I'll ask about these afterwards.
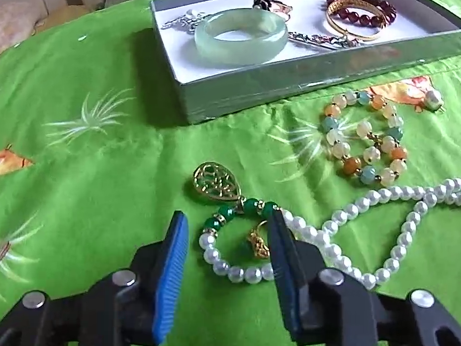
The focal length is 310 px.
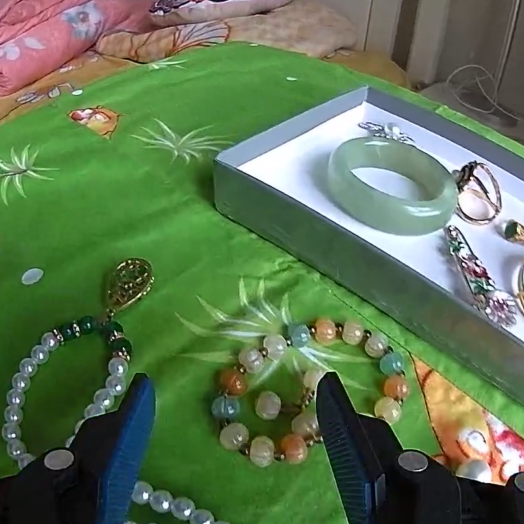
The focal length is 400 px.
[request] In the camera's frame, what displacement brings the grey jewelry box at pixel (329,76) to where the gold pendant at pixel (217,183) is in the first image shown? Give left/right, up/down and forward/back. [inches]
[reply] 3.0 inches to the left / 2.6 inches down / 1.6 inches back
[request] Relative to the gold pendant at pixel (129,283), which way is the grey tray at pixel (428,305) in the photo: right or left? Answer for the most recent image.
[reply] right
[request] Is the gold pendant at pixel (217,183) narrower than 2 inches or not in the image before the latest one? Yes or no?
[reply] yes
